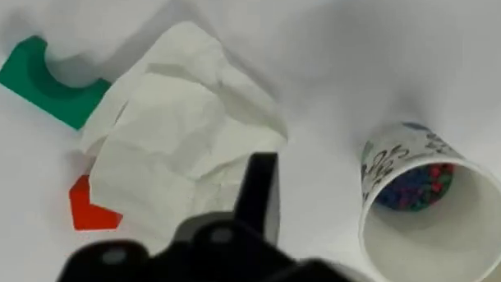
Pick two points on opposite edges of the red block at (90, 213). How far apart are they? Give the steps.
Actual size ~ 3.7 cm
Edges: (70, 189), (105, 231)
Size in the image = sqrt((105 - 70)**2 + (231 - 189)**2) = 55 px
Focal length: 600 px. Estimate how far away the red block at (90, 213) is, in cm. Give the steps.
Distance = focal length * actual size / size in the image = 600 * 3.7 / 55 = 40.4 cm
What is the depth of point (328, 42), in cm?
42.2
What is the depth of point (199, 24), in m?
0.414
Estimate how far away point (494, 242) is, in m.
0.356
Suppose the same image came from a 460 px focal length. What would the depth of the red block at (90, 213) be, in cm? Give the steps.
Distance = focal length * actual size / size in the image = 460 * 3.7 / 55 = 30.9 cm
